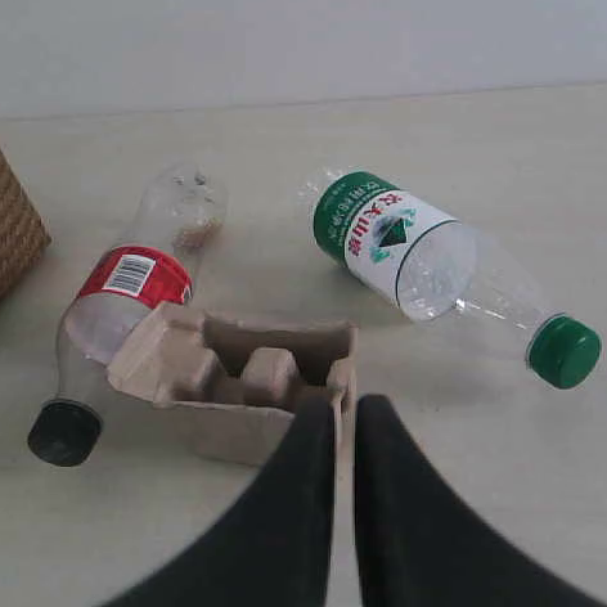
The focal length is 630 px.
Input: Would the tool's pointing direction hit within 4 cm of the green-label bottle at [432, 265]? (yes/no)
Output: no
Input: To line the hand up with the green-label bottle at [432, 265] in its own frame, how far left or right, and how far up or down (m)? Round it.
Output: right: 0.05 m and down: 0.05 m
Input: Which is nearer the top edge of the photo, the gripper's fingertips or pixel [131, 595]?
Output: the gripper's fingertips
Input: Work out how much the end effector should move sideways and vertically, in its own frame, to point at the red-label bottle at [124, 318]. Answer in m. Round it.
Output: left: 0.12 m and down: 0.08 m
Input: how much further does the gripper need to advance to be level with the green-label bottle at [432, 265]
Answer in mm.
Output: 241 mm
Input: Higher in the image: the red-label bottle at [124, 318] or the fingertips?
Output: the red-label bottle at [124, 318]
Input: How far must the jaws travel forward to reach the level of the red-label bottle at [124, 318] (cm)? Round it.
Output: 22 cm
